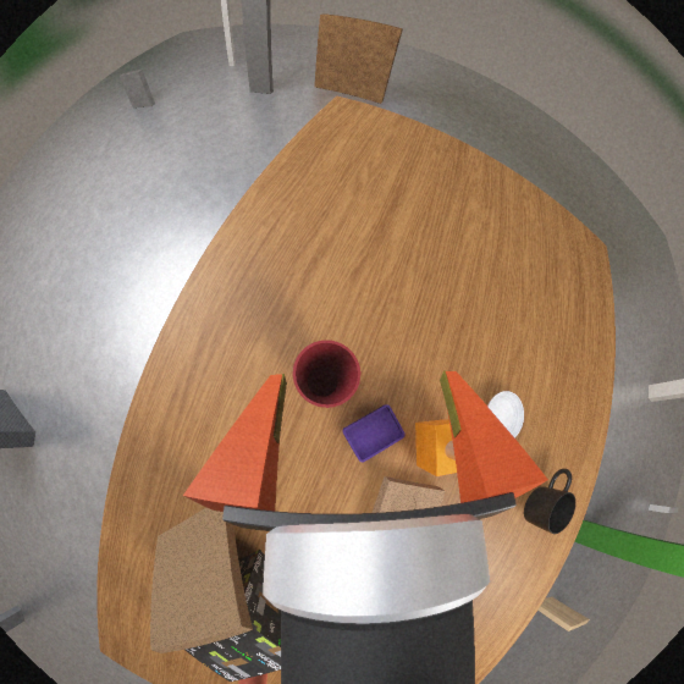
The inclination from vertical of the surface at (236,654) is 90 deg.
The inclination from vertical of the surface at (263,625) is 1 deg.
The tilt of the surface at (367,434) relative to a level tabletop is 0 deg.
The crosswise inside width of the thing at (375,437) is 4.8 centimeters.
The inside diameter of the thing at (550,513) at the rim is 7.6 centimeters.
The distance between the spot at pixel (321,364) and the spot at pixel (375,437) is 12.7 centimeters.
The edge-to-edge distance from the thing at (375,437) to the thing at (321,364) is 4.6 centimeters.
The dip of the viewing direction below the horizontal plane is 76 deg.
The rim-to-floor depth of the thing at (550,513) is 6.5 centimeters.
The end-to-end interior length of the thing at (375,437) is 6.8 centimeters.
